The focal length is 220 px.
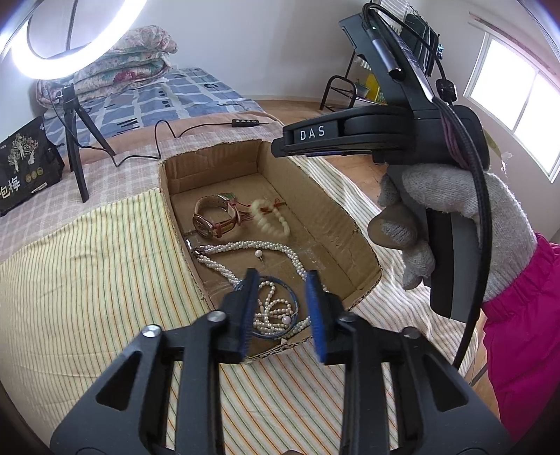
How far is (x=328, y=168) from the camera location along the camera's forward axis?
402 millimetres

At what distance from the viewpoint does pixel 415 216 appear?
11.3 cm

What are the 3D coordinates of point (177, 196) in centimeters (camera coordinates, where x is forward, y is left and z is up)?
(27.8, 14.4, 3.4)

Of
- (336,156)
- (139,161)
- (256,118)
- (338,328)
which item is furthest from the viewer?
(336,156)

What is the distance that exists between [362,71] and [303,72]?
0.569 meters

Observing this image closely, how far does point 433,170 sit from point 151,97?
34.74 inches

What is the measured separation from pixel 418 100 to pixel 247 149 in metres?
0.266

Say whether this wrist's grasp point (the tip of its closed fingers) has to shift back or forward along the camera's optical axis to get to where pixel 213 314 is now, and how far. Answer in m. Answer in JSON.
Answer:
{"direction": "back", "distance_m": 0.052}

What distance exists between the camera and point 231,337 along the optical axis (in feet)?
0.229

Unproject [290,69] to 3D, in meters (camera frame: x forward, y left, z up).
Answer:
(1.498, -0.081, 1.280)

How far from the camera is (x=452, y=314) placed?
0.098 metres

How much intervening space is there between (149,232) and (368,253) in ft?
0.847

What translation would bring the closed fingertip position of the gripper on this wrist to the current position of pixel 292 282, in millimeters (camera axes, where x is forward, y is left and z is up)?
(97, -13, -31)

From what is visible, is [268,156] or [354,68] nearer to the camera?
[268,156]

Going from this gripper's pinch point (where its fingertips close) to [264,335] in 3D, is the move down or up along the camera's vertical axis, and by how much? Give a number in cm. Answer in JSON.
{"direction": "down", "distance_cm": 7.0}

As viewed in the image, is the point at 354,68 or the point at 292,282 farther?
the point at 354,68

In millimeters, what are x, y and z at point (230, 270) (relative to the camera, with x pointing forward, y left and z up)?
(224, 54, -53)

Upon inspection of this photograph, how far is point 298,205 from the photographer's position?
293mm

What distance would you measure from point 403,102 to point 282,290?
19.8cm

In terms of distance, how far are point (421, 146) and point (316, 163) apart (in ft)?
1.100

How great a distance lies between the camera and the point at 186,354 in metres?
0.055

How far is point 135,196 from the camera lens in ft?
0.866

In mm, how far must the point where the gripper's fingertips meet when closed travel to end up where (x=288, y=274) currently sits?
106

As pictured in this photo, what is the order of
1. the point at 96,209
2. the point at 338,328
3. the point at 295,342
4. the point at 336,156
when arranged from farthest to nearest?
1. the point at 336,156
2. the point at 96,209
3. the point at 295,342
4. the point at 338,328

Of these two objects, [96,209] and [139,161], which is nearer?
[96,209]

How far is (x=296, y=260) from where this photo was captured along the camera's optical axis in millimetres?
239

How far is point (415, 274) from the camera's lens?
119 millimetres
